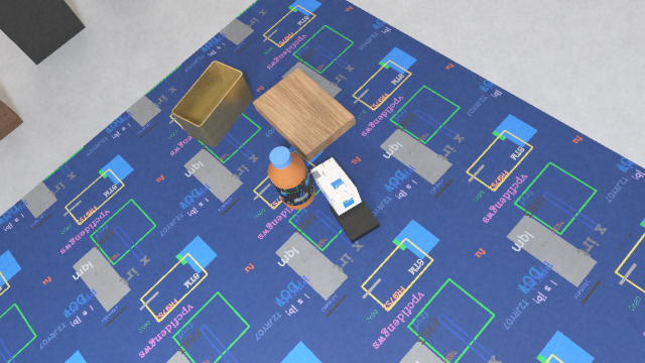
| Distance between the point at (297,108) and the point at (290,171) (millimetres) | 188 |
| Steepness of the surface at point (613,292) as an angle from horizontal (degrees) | 0 |
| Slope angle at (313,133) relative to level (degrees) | 0 |
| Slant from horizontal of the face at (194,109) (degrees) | 90 |
